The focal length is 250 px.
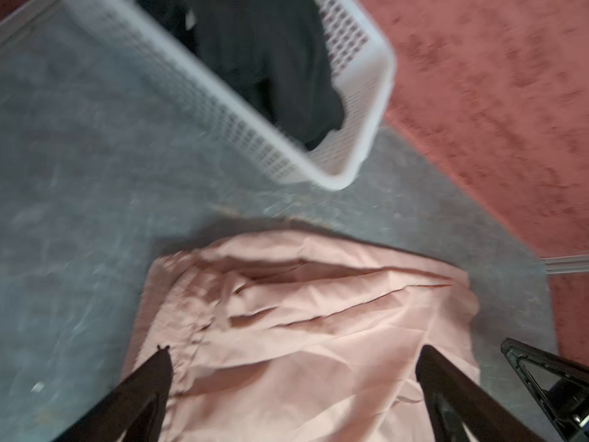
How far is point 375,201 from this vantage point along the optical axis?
42.4cm

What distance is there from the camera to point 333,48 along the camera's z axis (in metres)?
0.370

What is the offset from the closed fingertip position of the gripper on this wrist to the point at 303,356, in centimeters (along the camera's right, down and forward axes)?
(1.1, 8.8, 17.9)

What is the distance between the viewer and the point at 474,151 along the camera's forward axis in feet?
1.702

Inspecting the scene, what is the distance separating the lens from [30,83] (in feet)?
0.742

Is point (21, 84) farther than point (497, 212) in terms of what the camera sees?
No

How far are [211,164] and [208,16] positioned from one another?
134 millimetres

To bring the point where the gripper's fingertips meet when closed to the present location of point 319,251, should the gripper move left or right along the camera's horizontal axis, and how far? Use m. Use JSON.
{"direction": "right", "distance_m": 0.032}

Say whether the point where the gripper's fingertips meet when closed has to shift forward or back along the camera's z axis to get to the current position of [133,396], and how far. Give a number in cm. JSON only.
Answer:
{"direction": "back", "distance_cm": 2.1}

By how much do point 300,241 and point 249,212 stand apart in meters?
0.071

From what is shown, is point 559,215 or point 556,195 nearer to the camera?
point 556,195

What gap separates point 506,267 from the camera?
1.971ft

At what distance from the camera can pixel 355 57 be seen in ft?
1.208

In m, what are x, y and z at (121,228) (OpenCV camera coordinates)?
(-0.164, 0.007, 0.236)

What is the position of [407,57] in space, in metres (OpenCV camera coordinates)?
(0.188, -0.254, 0.411)

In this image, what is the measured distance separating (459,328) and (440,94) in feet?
1.277

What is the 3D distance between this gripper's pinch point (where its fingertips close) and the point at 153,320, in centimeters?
14.6

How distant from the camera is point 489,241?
58.9 cm

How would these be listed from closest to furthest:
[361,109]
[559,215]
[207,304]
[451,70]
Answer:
[207,304]
[361,109]
[451,70]
[559,215]

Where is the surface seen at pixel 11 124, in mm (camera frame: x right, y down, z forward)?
(-244, -78, 214)

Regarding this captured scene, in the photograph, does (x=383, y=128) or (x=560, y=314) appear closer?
(x=383, y=128)

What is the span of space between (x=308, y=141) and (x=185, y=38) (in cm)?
15.6

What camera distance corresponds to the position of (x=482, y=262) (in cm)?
55.1

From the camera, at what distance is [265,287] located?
0.756 ft

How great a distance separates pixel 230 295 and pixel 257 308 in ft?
0.091

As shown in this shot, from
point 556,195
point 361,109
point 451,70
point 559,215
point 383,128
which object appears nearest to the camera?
point 361,109

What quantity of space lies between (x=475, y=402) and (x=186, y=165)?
292 millimetres
